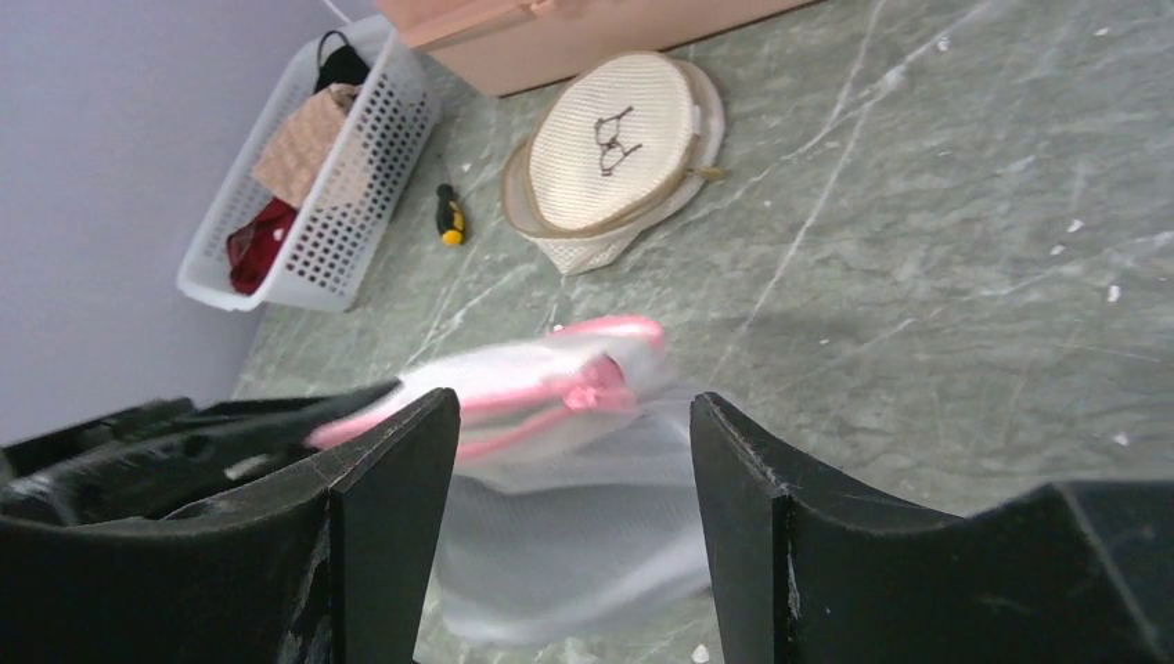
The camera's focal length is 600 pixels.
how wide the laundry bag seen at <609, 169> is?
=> About 0.186 metres, judging by the image.
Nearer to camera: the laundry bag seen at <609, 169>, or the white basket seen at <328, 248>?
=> The closer one is the laundry bag.
